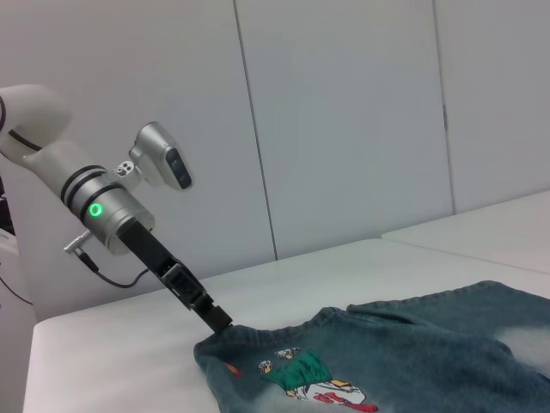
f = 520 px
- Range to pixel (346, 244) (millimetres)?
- approx. 945 mm
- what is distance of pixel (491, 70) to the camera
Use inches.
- approx. 41.0 in
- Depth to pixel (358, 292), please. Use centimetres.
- approx. 66.6 cm
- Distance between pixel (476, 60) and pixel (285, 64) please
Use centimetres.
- approx. 39.8 cm
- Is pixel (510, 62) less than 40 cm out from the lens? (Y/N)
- N
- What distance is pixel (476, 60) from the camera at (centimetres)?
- approx. 102.8 cm
